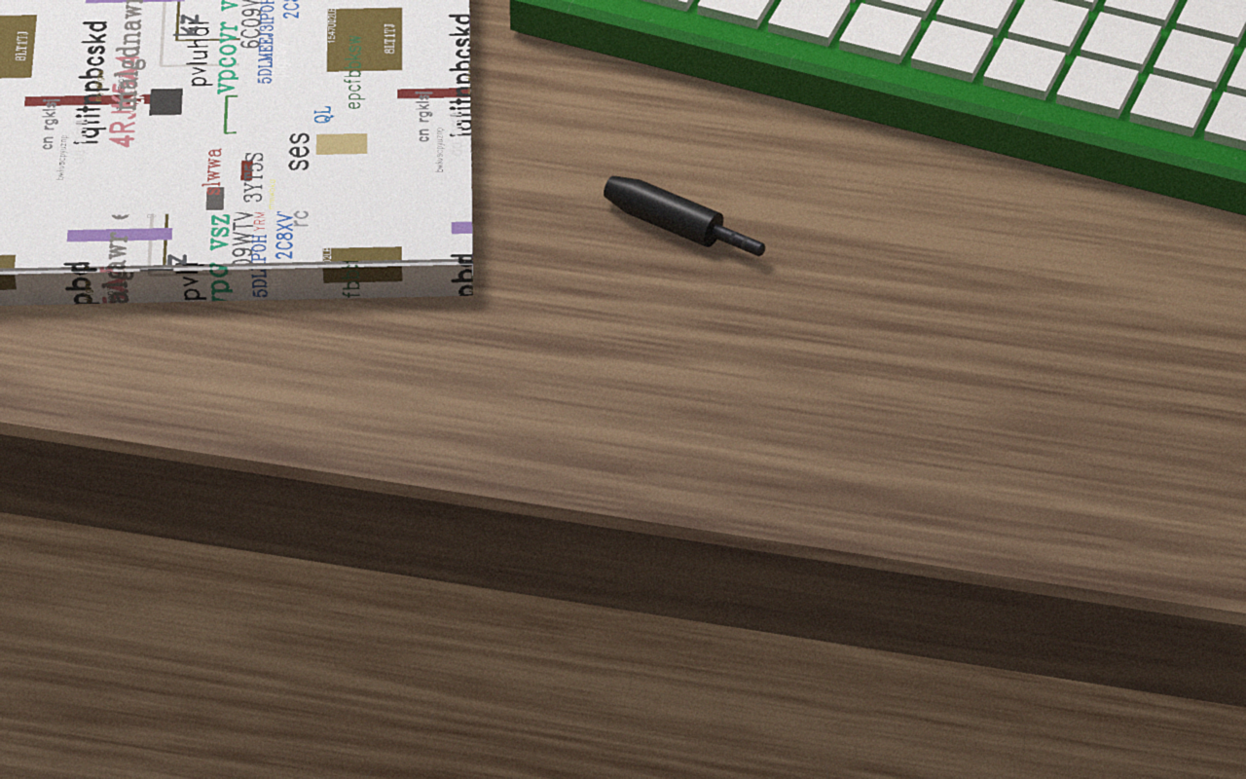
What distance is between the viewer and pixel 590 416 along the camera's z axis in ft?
3.826

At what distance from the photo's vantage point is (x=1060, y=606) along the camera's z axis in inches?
44.36

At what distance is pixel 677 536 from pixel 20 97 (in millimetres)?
216

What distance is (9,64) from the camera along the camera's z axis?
1245mm

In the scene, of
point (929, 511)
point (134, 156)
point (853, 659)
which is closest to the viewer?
point (929, 511)

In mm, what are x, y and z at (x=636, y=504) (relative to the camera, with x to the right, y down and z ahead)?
(3, 27, 1144)

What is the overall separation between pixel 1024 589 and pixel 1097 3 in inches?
7.74

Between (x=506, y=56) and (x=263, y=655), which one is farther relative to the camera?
(x=263, y=655)

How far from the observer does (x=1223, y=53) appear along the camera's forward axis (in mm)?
1238

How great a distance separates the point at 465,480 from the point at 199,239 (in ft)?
0.322

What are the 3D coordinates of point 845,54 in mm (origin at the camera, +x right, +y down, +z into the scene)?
(56, -84, 1243)

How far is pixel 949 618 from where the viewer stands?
1.137m

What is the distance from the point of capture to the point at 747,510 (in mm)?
1143

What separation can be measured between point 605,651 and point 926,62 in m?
0.960

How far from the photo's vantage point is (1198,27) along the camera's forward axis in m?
1.246

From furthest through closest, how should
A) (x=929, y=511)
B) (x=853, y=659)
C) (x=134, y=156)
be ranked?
(x=853, y=659), (x=134, y=156), (x=929, y=511)

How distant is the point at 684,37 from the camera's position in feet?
4.100

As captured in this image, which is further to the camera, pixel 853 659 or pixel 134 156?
pixel 853 659

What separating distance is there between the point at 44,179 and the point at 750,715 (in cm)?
97.1

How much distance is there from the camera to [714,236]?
1.206 metres

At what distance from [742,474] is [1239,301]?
0.442 ft

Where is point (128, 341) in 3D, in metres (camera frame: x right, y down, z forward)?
(-0.118, -0.011, 1.186)

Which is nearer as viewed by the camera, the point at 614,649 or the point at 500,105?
the point at 500,105
